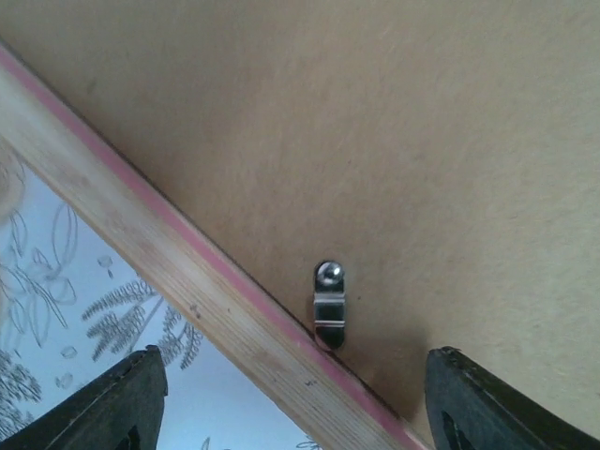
Q1. Estimate the camera's range to the point at (482,248). (Unit: cm) No need to be exact.
A1. 10 centimetres

Q2. What's the depth of the point at (22,114) in this frame? (Unit: cm) No need to be exact.
A2. 10 centimetres

Q3. Find the distance between the point at (455,28) and the camera. (Unit: cm) No need to be exact.
A3. 9 centimetres

Q4. Quick one: depth of the point at (370,282)? (Unit: cm) No need to be exact.
A4. 10 centimetres

Q5. I'd like the distance from the camera to the point at (350,328). (Unit: cm) No need to be exact.
A5. 10 centimetres

Q6. Can you tell how far the point at (504,169) is from the camera? (Unit: cm) No need to be exact.
A6. 10 centimetres

Q7. Find the depth of the point at (79,147). (Unit: cm) No need to be exact.
A7. 10 centimetres

